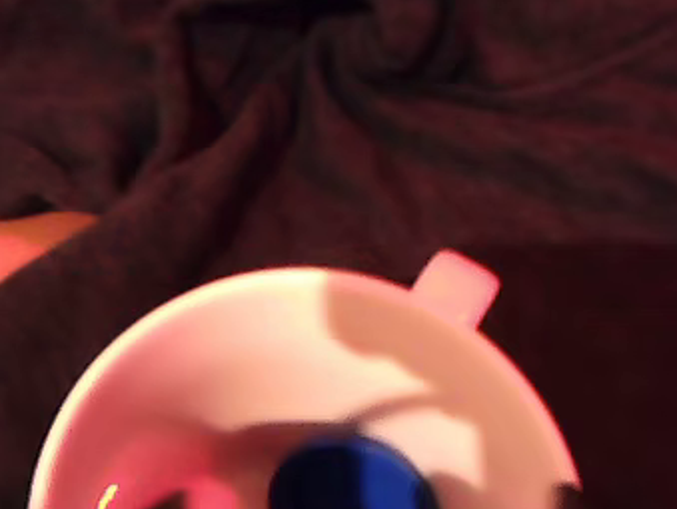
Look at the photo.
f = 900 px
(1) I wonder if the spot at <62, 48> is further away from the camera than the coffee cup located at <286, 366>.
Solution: yes
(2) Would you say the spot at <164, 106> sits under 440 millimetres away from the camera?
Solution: yes
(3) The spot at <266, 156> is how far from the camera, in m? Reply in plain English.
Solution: The z-distance from the camera to the spot at <266, 156> is 0.244 metres.
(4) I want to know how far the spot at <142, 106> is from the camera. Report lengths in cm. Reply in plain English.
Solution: Looking through the camera, the spot at <142, 106> is about 24.5 centimetres away.
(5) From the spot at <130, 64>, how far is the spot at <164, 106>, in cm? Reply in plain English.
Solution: The estimated distance from the spot at <164, 106> to the spot at <130, 64> is 3.0 centimetres.
